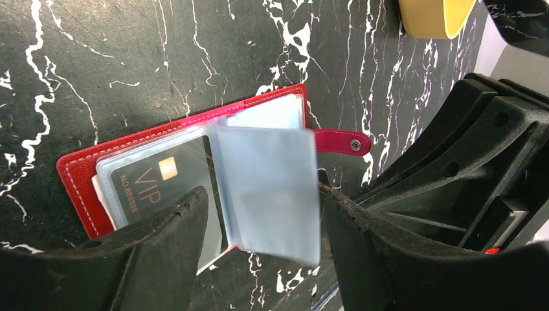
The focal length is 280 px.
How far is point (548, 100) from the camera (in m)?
0.137
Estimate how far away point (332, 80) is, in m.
0.233
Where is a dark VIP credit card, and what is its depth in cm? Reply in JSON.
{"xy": [155, 179], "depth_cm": 13.9}
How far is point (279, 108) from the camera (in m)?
0.187
